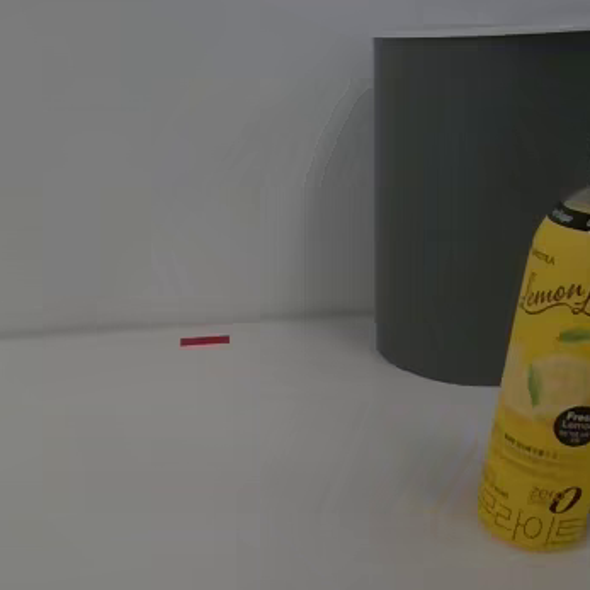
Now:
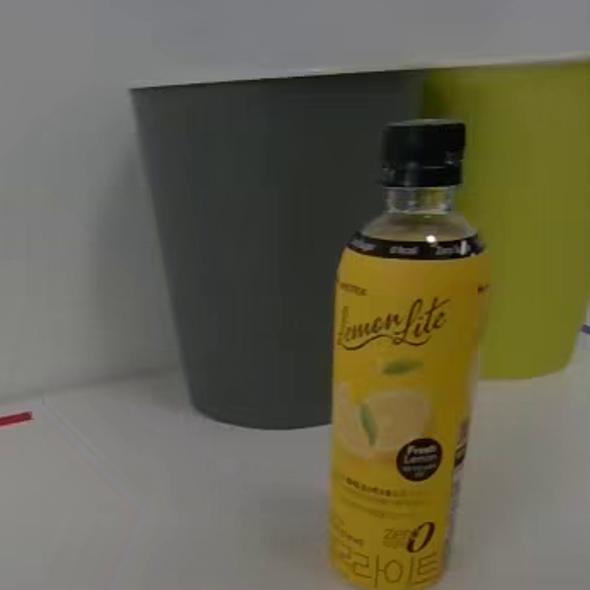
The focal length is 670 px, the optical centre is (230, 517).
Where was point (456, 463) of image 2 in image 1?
out of view
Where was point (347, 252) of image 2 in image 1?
[546, 221]
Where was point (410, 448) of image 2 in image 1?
[570, 413]
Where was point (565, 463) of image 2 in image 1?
out of view
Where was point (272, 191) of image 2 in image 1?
[493, 149]
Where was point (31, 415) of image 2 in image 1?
[229, 339]
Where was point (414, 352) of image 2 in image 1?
out of view
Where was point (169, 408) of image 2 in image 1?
[354, 350]
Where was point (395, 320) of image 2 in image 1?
[577, 291]
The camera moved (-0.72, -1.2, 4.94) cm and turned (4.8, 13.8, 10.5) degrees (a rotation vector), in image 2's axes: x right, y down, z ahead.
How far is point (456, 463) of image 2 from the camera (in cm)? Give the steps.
In image 1: out of view, so can't triangulate
Estimated depth ≈ 30.5 cm
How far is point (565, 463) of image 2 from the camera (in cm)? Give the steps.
In image 1: out of view, so can't triangulate
Estimated depth ≈ 44.4 cm
